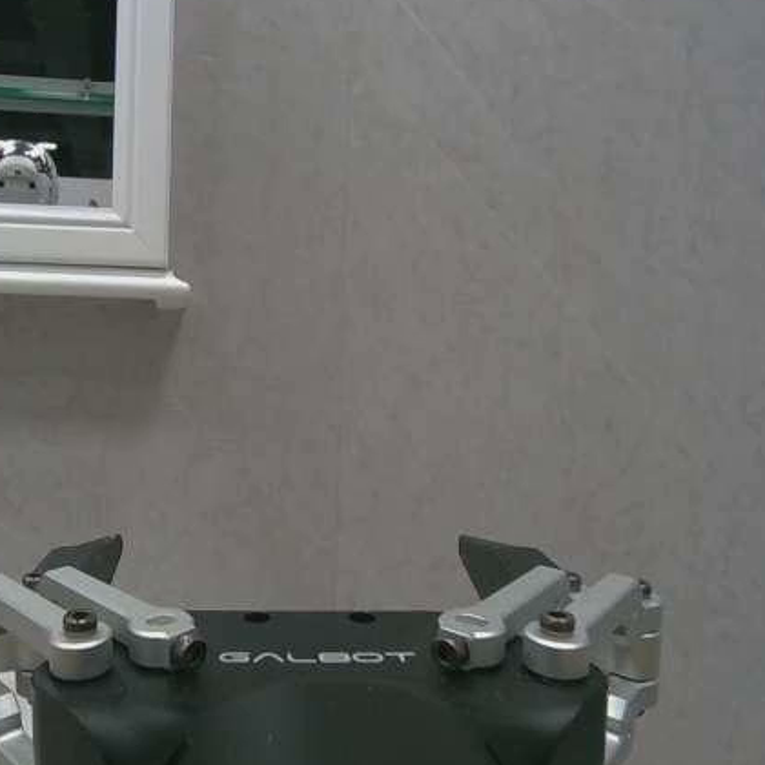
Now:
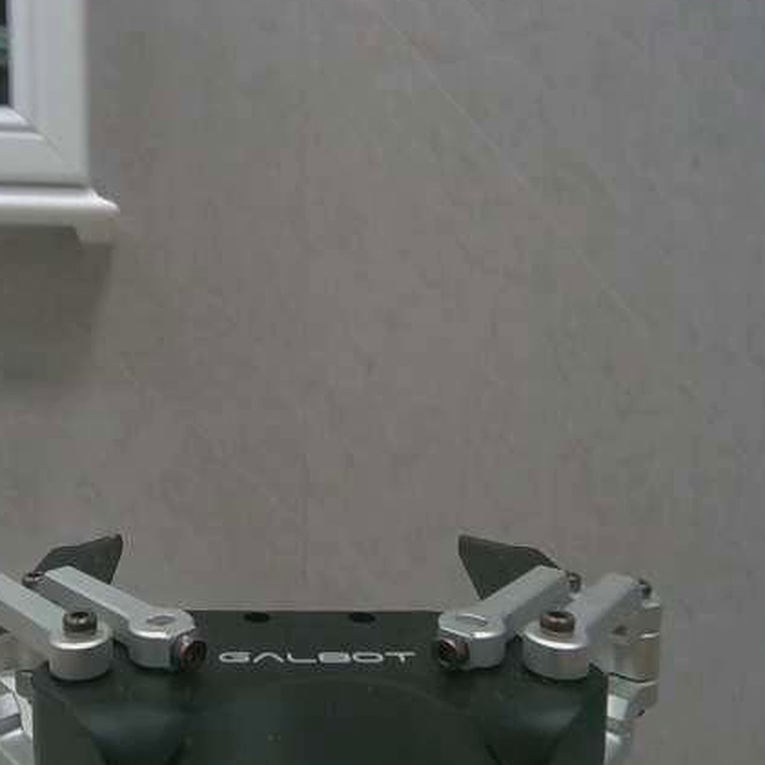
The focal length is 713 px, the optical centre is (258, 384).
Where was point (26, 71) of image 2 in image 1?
[124, 179]
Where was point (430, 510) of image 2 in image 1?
[446, 545]
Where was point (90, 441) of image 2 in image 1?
[157, 472]
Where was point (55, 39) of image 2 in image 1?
[148, 159]
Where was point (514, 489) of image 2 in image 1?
[522, 529]
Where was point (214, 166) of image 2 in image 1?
[269, 248]
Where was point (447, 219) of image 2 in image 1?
[466, 294]
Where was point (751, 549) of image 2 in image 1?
[747, 596]
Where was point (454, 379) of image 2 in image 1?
[470, 432]
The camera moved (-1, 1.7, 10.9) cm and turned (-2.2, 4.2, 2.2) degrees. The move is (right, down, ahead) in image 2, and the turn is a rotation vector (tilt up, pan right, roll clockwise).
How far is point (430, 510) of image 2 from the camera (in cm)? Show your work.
Match in image 1: (446, 545)
Lens distortion: small
Corrected for the turn = (446, 545) rotated by (2.2, -4.2, -2.2) degrees = (395, 508)
Disparity in x = 395 - 430 = -35 px
Pixels from centre = 395 - 258 = 137 px
Depth = (focal length · move right - pixels from centre · move ahead) / disparity = (713 · (-1) - 137 · 10.9) / (-35) = (-713 - 1493.3) / (-35) = -2206.3 / (-35) = 63.0 cm
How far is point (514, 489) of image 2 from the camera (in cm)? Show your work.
Match in image 1: (522, 529)
Lens distortion: small
Corrected for the turn = (522, 529) rotated by (2.2, -4.2, -2.2) degrees = (467, 489)
Disparity in x = 467 - 514 = -47 px
Pixels from centre = 467 - 258 = 209 px
Depth = (focal length · move right - pixels from centre · move ahead) / disparity = (713 · (-1) - 209 · 10.9) / (-47) = (-713 - 2278.1) / (-47) = -2991.1 / (-47) = 63.6 cm
